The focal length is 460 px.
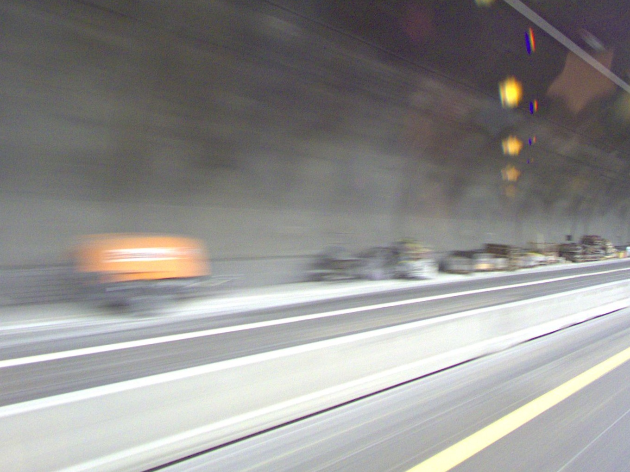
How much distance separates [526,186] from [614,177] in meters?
10.6

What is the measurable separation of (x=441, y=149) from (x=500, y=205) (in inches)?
256

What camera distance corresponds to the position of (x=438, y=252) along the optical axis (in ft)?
60.1

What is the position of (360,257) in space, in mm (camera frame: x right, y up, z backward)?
(1387, -651, -14364)

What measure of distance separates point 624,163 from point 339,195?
22777 mm

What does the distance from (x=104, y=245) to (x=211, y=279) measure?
267 cm

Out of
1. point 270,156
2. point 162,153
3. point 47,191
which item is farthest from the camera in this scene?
point 270,156

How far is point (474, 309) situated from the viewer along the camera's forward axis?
9168 mm

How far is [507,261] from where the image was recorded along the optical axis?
1902cm

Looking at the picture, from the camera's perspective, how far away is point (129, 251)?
7.75 metres

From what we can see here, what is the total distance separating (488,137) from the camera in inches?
711

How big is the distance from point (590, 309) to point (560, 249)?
1952cm

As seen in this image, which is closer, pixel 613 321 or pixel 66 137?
pixel 613 321

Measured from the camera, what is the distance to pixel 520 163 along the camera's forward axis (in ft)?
68.7

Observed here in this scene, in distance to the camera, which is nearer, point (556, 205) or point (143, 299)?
point (143, 299)

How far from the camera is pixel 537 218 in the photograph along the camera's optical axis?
24695mm

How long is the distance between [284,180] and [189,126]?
3315 mm

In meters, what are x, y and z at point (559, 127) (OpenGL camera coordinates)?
(10.63, 4.58, -20.52)

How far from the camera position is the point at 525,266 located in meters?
20.4

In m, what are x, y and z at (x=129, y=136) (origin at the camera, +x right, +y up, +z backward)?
(-3.98, 2.05, -9.69)

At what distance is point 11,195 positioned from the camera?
27.9 ft

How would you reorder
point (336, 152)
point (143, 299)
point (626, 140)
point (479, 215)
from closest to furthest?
point (143, 299) → point (336, 152) → point (479, 215) → point (626, 140)

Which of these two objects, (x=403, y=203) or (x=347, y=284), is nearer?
(x=347, y=284)
